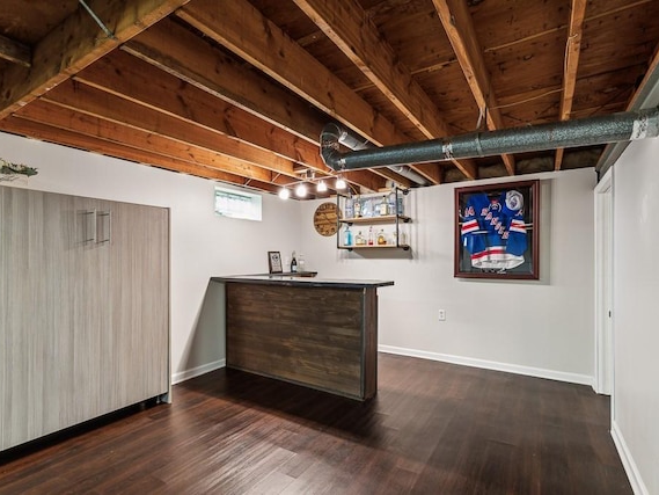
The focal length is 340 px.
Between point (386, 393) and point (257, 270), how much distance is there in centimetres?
246

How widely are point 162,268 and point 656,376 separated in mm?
3564

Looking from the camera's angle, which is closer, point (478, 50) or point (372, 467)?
point (478, 50)

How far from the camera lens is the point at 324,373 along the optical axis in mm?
3417

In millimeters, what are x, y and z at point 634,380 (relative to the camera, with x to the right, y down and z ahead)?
(1838, 804, 2019)

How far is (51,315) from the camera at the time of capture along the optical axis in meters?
2.51

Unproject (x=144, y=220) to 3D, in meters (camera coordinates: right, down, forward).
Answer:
(-1.63, -0.23, 3.05)

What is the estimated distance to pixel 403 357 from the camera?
14.7 ft

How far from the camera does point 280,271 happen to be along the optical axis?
512 centimetres

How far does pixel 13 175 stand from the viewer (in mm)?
2396

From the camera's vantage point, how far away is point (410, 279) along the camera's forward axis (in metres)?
4.57

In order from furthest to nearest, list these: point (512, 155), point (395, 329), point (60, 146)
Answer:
point (395, 329), point (512, 155), point (60, 146)

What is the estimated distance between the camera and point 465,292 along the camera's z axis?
4174 mm

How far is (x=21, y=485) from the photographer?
81.7 inches

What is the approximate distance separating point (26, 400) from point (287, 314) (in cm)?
210

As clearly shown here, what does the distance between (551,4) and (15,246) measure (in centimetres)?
343

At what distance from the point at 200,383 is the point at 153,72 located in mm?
3019

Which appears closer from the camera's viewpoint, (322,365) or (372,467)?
(372,467)

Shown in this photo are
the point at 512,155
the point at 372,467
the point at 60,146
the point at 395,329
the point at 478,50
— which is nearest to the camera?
the point at 478,50

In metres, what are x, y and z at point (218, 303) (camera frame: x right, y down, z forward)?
(-1.38, 0.69, 4.29)

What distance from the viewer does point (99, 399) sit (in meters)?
2.74

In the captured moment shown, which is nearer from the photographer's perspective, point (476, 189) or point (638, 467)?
point (638, 467)

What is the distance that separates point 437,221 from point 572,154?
161 cm
